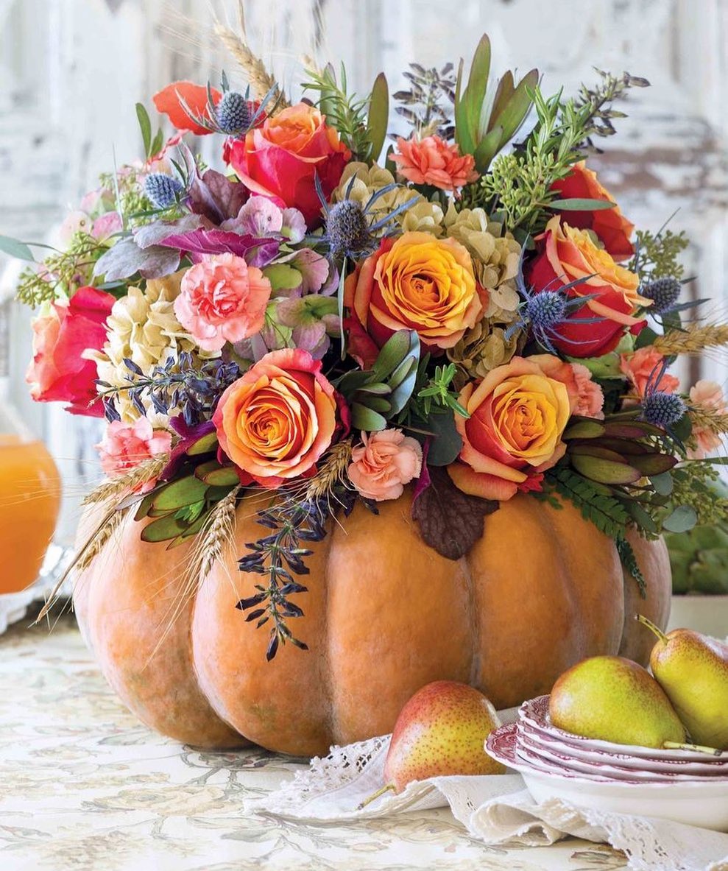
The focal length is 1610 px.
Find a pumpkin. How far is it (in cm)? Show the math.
Location: (362, 624)
Opposite edges: (96, 655), (667, 585)
Size in the image = √((667 − 96)² + (655 − 585)²) = 575 px
Real size ≈ 33.0 cm
Distance = focal length × real size ÷ size in the image = 1610 × 33.0 ÷ 575 = 92.4 cm
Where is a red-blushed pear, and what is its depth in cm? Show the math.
Location: (441, 736)
Opposite edges: (358, 805), (488, 699)
Size in the image = √((488 − 358)² + (805 − 699)²) = 168 px
Real size ≈ 8.9 cm
Distance = focal length × real size ÷ size in the image = 1610 × 8.9 ÷ 168 = 85.3 cm
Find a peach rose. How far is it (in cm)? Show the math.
Location: (510, 430)
Opposite edges: (479, 495), (553, 358)
Size in the image = √((553 − 479)² + (495 − 358)²) = 156 px
Real size ≈ 9.0 cm
Distance = focal length × real size ÷ size in the image = 1610 × 9.0 ÷ 156 = 92.9 cm
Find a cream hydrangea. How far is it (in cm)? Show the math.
Location: (143, 339)
Opposite edges: (121, 418), (180, 270)
Size in the image = √((180 − 121)² + (418 − 270)²) = 159 px
Real size ≈ 9.4 cm
Distance = focal length × real size ÷ size in the image = 1610 × 9.4 ÷ 159 = 95.2 cm
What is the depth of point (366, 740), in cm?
92.1
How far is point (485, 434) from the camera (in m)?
0.93
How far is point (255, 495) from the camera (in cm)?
93.6
